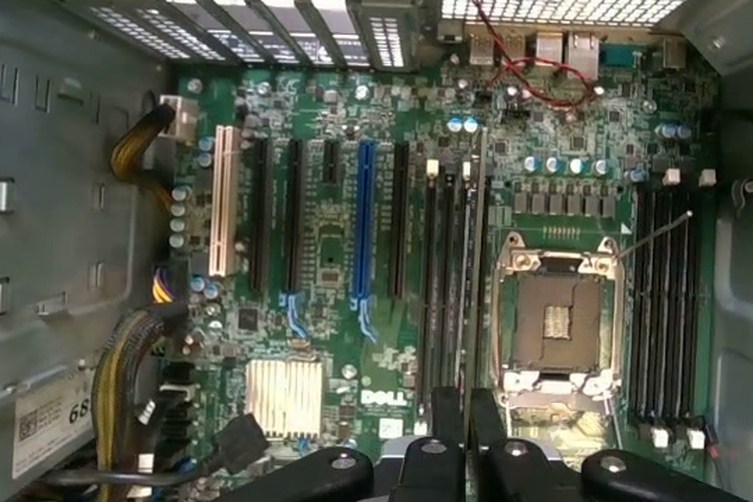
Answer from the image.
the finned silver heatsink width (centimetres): 4.3
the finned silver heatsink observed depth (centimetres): 31.7
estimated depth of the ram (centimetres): 32.3
